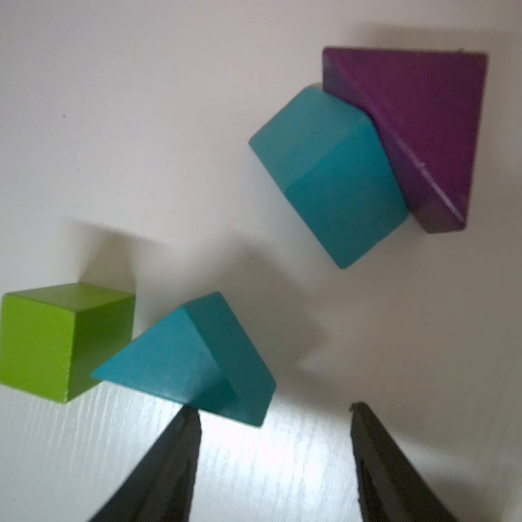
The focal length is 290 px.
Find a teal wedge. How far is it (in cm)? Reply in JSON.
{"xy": [190, 357], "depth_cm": 8.8}
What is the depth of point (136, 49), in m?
0.116
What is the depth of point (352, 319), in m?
0.108
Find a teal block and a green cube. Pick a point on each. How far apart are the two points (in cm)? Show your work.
Teal block: at (335, 180), depth ≈ 8.2 cm
Green cube: at (64, 339), depth ≈ 9.5 cm
Offset in the image plane ≈ 9.6 cm
Depth offset = 9.5 - 8.2 = 1.3 cm
Straight-line distance = √(offset in the image plane² + depth offset²) = √(9.6² + 1.3²) = 9.7 cm
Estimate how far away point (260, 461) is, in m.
0.115
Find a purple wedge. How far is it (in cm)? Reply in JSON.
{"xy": [424, 131], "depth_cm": 7.3}
